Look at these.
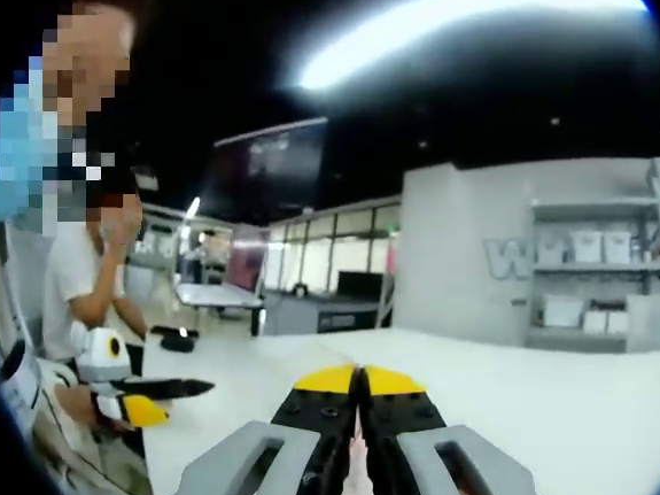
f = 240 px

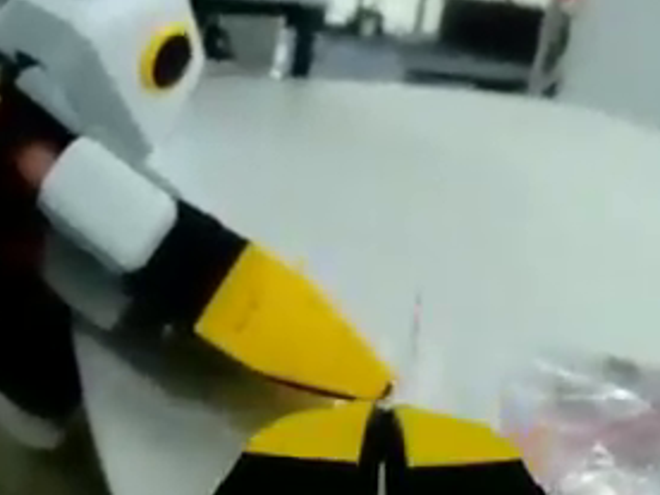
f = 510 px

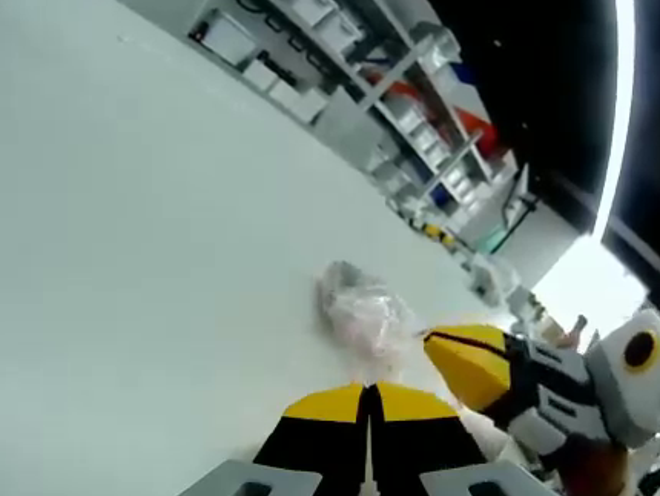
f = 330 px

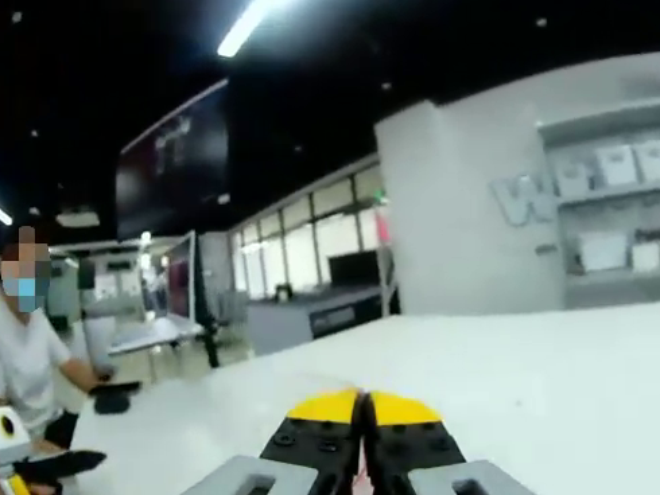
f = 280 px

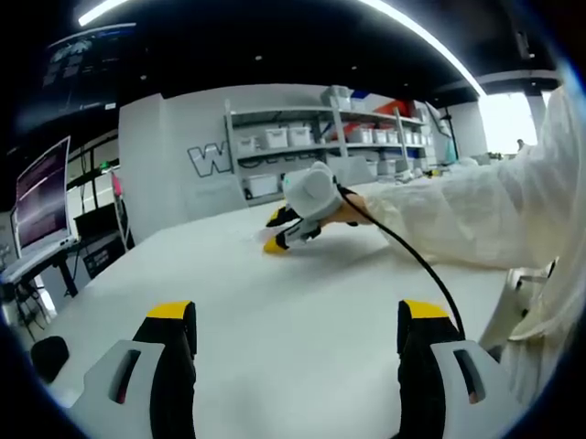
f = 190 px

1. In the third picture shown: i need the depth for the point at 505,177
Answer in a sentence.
The point at 505,177 sits about 437.1 cm away.
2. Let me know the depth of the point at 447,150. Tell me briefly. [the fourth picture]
Estimated at 257.7 cm.
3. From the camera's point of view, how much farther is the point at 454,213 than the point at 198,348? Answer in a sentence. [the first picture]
The point at 454,213 sits 213.1 cm further back.
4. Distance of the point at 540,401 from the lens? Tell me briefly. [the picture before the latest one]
Somewhere near 29.2 cm.
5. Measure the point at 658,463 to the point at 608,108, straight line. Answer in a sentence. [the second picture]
My estimate is 291.8 cm.
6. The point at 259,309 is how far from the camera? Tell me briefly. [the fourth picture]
About 269.5 cm from the camera.
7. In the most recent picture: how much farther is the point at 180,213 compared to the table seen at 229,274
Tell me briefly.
Close to 205.0 cm.
